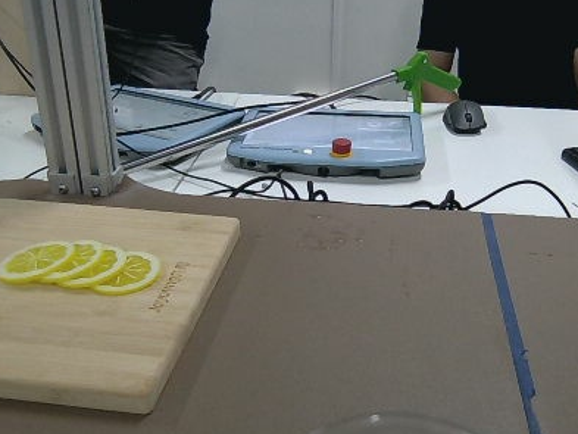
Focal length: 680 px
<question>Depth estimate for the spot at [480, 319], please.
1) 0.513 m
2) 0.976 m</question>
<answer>1</answer>
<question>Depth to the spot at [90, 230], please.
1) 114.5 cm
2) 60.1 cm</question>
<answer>2</answer>
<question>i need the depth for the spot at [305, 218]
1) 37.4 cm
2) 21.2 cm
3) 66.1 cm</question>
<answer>3</answer>
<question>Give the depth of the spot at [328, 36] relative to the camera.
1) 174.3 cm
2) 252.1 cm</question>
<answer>2</answer>
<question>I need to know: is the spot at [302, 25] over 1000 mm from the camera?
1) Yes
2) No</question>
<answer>1</answer>
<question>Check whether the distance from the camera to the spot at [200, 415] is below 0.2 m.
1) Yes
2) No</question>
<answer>2</answer>
